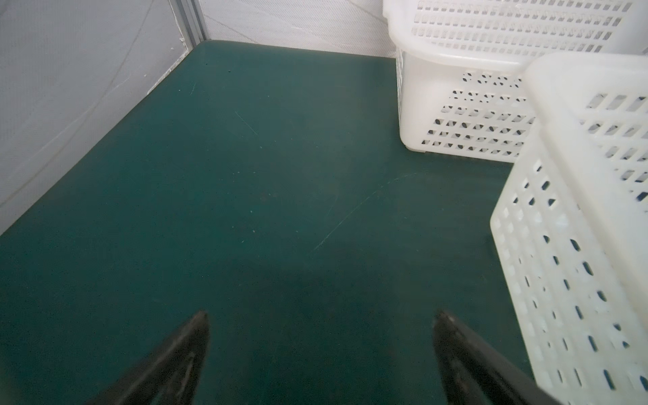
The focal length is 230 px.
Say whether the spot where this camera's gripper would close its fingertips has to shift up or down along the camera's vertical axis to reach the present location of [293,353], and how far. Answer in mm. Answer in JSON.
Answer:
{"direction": "down", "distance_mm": 36}

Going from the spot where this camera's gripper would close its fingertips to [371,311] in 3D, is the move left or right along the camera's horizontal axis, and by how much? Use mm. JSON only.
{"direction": "right", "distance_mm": 34}

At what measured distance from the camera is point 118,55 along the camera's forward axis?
27.7cm

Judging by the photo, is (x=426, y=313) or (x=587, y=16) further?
(x=587, y=16)

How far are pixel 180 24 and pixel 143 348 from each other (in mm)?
423

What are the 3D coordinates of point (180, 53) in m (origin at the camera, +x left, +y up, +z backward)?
(0.225, 0.214, -0.366)

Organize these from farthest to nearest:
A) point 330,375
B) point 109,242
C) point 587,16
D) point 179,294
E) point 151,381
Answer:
point 587,16, point 109,242, point 179,294, point 330,375, point 151,381

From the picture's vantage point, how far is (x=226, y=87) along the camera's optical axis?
302mm

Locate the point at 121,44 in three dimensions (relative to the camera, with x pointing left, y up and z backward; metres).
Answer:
(0.245, 0.174, -0.279)

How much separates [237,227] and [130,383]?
123mm

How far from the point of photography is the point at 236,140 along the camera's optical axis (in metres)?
0.241

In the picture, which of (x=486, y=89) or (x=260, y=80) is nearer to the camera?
(x=486, y=89)

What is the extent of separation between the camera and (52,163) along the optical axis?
0.732 feet

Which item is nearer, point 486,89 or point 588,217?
point 588,217

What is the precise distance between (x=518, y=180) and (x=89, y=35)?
0.418 m

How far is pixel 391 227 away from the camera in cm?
17.8

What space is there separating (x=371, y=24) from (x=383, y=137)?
0.662 feet

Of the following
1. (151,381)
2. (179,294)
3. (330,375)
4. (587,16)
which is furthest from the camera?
(587,16)

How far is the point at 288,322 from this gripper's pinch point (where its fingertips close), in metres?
0.057

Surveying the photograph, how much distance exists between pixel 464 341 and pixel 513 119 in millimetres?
178

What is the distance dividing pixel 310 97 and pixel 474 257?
23.1 centimetres

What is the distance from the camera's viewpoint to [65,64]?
0.228 meters

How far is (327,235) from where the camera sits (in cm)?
17.5

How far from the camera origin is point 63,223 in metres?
0.185

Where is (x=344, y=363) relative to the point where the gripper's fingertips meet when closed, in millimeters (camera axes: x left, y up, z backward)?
(-15, -38, -35)

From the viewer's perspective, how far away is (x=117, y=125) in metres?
0.258

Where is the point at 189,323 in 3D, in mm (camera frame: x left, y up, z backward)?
(50, -45, -86)
